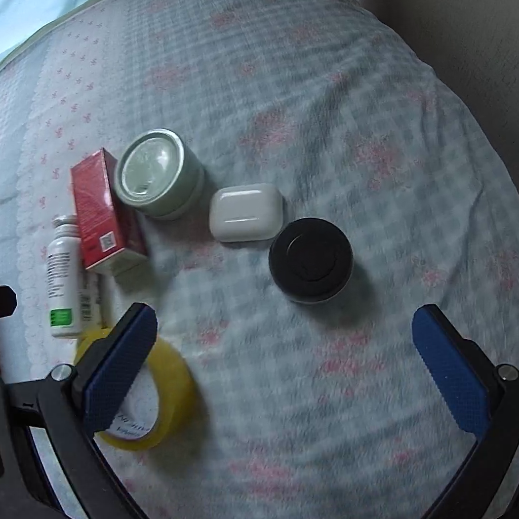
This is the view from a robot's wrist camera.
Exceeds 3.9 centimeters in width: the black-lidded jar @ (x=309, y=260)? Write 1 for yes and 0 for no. 1
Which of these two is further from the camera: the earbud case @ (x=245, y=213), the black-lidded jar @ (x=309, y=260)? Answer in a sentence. Checking the earbud case @ (x=245, y=213) against the black-lidded jar @ (x=309, y=260), the farther from the camera turns out to be the earbud case.
